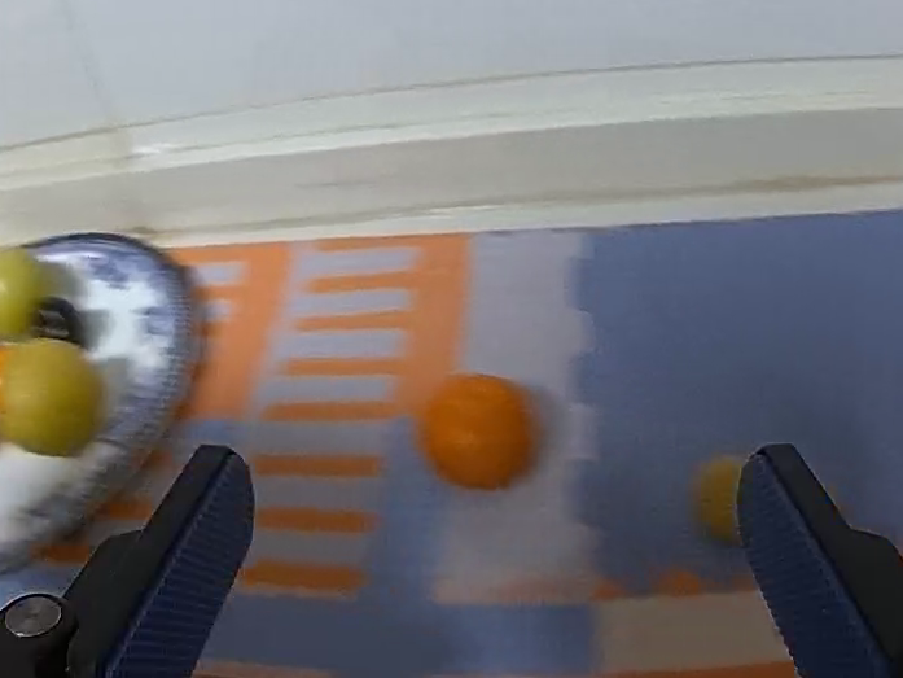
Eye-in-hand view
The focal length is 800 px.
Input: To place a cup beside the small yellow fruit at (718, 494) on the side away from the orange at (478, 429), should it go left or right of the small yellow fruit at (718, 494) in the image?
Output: right
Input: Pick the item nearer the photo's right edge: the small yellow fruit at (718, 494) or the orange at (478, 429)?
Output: the small yellow fruit
